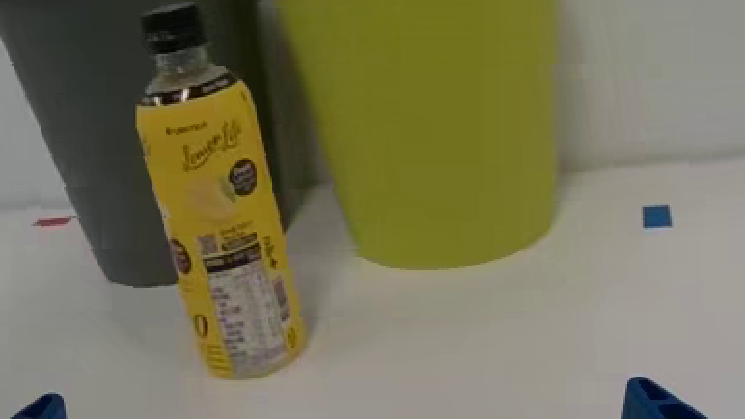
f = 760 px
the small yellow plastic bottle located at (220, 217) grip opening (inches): 2.4
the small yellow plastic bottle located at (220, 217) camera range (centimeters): 39.6
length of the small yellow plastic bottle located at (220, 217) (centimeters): 18.7
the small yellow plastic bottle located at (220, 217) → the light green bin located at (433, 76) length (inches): 6.2
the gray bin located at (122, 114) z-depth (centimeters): 51.1
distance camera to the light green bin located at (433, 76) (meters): 0.460
